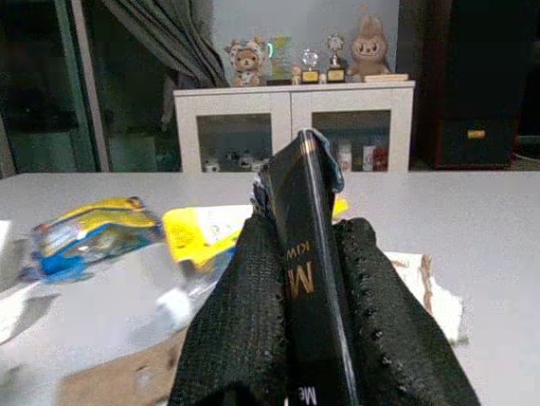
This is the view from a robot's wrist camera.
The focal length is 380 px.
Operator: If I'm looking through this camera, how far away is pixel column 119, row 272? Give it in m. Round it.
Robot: 0.41m
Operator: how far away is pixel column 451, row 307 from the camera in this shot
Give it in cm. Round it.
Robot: 29cm
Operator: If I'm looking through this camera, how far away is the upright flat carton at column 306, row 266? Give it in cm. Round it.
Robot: 7cm
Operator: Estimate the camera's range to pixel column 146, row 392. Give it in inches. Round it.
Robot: 9in
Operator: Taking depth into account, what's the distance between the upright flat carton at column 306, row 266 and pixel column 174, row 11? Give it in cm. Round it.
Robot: 157cm
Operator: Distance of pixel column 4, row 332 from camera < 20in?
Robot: Yep
